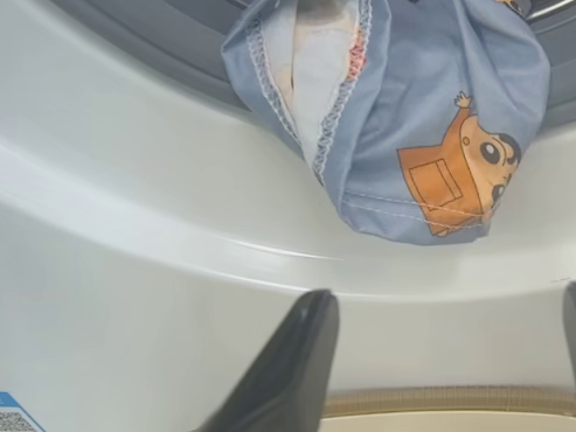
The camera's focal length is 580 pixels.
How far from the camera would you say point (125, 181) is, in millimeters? 269
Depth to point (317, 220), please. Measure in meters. 0.269
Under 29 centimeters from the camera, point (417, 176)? yes
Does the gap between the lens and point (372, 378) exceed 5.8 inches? yes
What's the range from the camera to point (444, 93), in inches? 8.1
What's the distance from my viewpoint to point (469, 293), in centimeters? 26.6
